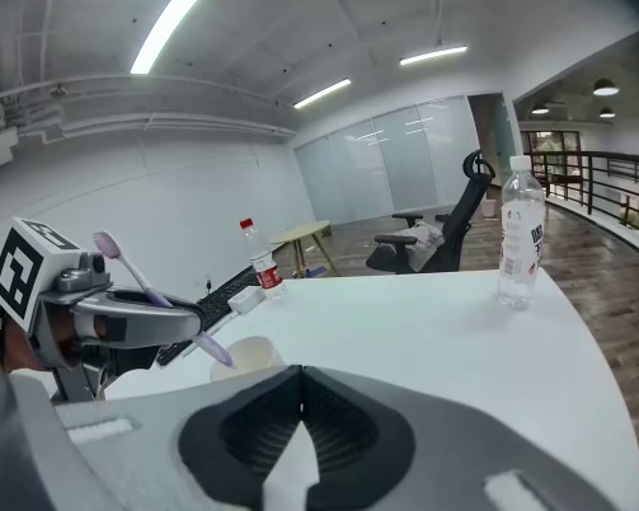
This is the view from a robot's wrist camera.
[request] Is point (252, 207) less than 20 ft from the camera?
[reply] Yep.
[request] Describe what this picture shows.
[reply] A gripper is in front of a white table holding plastic bottles, a pale cup and a keyboard, with a toothbrush held by another gripper on the left and an office chair in the room beyond.
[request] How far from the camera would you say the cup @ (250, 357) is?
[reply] 0.6 ft.
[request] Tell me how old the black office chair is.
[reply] I can't tell the chair's age from a photo.
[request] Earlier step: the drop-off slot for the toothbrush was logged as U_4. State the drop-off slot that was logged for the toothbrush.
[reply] U_4
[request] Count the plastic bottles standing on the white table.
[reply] Two bottles
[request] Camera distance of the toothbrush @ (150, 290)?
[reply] 0.4 ft.
